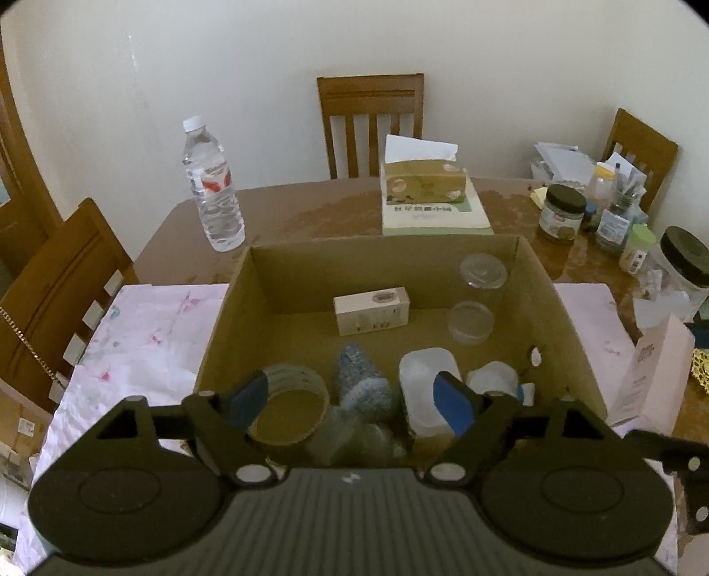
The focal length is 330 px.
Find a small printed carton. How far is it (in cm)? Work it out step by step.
Position in the image: (371, 309)
Opposite edges: (336, 317), (409, 305)
Apparent span = √((409 - 336)² + (317 - 305)²) = 74 px
True span ≈ 7.8 cm
Distance from the camera = focal length · true span / apparent span = 330 · 7.8 / 74 = 34.8 cm
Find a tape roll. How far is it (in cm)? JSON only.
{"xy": [288, 407], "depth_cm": 30.8}
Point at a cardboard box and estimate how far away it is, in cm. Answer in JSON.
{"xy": [563, 319], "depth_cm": 23.2}
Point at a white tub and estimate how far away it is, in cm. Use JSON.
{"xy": [425, 377], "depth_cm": 23.5}
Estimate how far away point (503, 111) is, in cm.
104.2
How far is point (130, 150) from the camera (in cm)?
117.0
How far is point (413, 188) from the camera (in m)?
0.493
